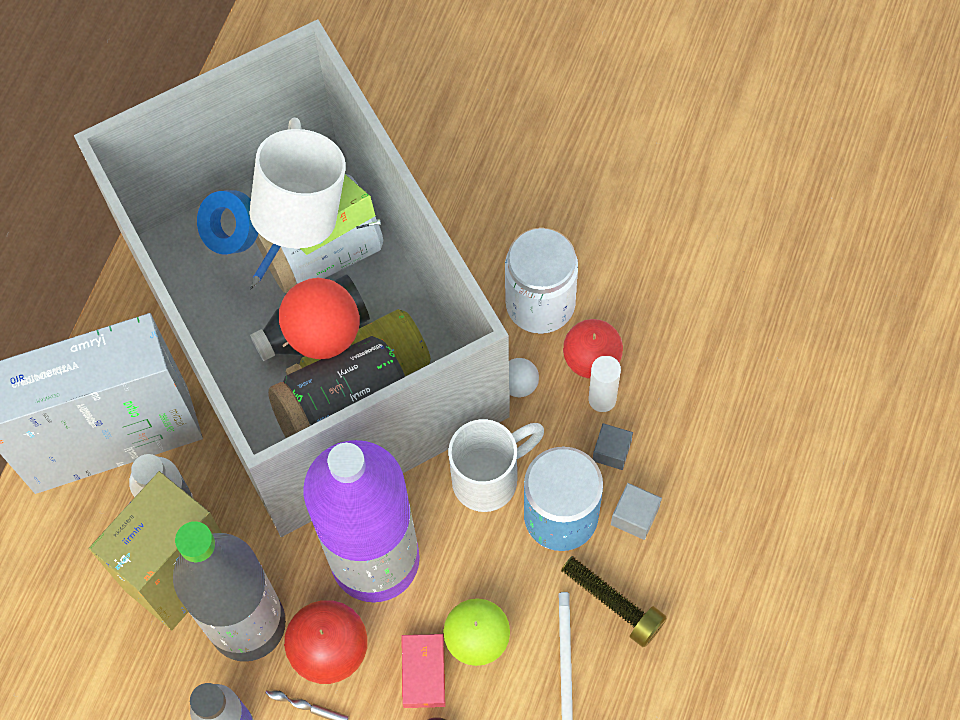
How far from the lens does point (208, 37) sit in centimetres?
302.1

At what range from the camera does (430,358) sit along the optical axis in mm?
1771

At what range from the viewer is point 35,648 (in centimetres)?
170.9

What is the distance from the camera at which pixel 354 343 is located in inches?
68.71

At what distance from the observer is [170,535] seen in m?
1.582

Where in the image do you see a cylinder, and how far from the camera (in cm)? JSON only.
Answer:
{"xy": [604, 383], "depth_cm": 170.9}

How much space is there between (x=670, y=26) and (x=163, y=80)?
1.288 metres

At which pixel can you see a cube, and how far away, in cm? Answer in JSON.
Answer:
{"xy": [612, 446], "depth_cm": 173.8}

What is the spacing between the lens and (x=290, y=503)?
167.2 cm

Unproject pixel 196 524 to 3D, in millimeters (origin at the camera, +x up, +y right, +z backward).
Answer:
(-135, -232, -1438)

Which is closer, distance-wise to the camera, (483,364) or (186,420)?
(483,364)

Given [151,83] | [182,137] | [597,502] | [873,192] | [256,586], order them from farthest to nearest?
[151,83]
[873,192]
[182,137]
[597,502]
[256,586]

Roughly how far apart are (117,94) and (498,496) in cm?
153.6

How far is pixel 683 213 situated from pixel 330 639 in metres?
0.594

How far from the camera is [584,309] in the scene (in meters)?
1.827

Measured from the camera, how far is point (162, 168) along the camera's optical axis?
1777 mm

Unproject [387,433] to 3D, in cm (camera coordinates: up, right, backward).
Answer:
(-6.9, -8.6, -164.2)

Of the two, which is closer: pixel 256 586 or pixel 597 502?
pixel 256 586

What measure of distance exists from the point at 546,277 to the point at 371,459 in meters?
0.326
